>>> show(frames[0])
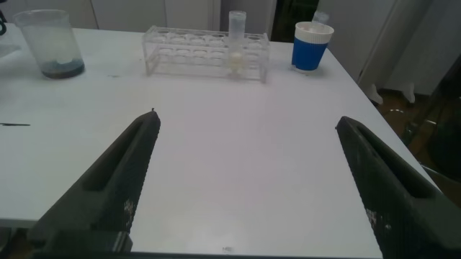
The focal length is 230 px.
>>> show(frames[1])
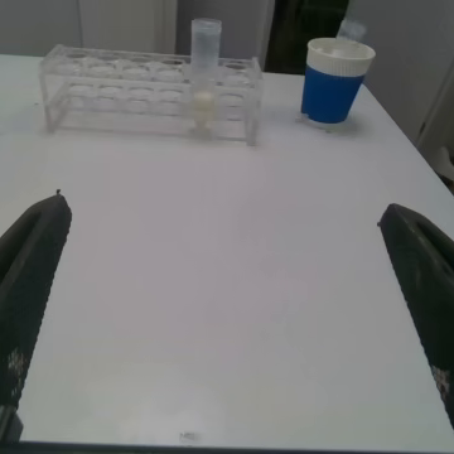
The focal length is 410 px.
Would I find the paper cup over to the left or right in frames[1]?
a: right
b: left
a: right
